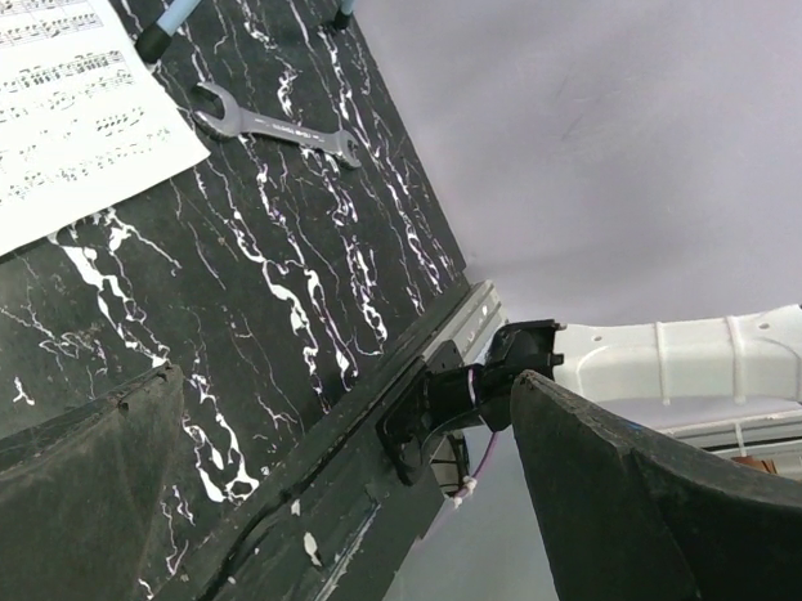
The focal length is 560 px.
- To reach the printed page near x=0, y=122, which is stationary, would the silver wrench near x=240, y=121 move closer to the camera or farther from the camera?
= closer
- In this image, should the gripper shift left or right to narrow the gap between itself and the silver wrench near x=240, y=121?
= left
- Seen from the wrist camera, is moving the printed page near x=0, y=122 toward the silver wrench near x=240, y=121 a move to the right or to the left?
= right
